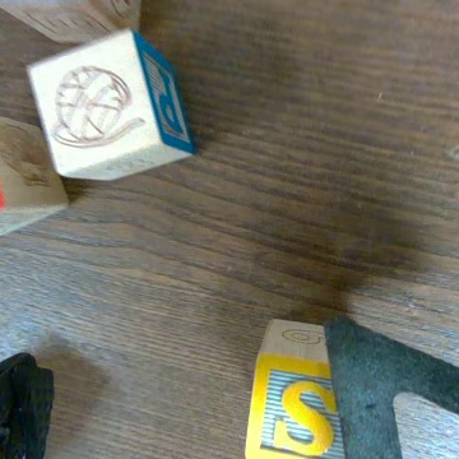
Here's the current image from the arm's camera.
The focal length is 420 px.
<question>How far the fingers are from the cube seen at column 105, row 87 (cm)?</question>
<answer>around 8.1 cm</answer>
